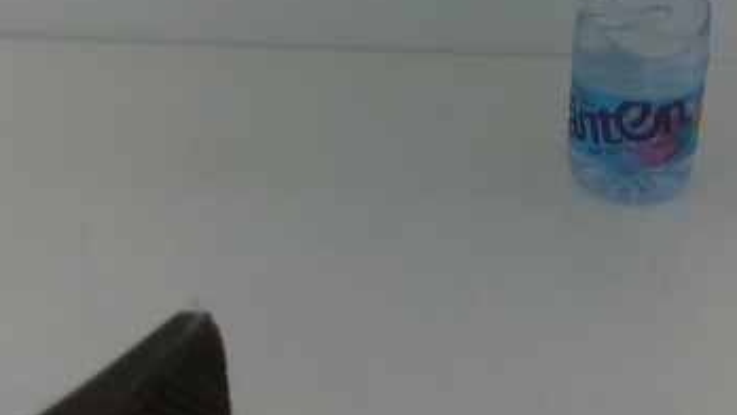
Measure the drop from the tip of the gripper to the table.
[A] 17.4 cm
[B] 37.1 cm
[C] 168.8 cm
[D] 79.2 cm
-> A
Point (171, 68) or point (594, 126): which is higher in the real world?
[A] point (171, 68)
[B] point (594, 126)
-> B
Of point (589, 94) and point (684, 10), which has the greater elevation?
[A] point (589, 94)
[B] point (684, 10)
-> B
